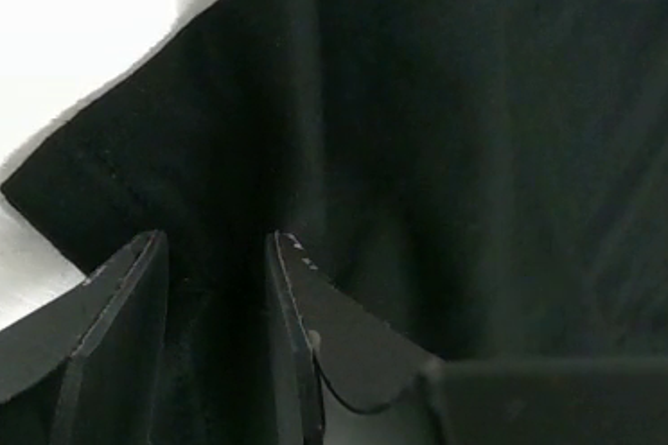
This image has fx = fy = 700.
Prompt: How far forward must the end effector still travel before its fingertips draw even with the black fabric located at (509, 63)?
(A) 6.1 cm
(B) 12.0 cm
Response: A

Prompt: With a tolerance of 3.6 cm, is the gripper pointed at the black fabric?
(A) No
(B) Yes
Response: A

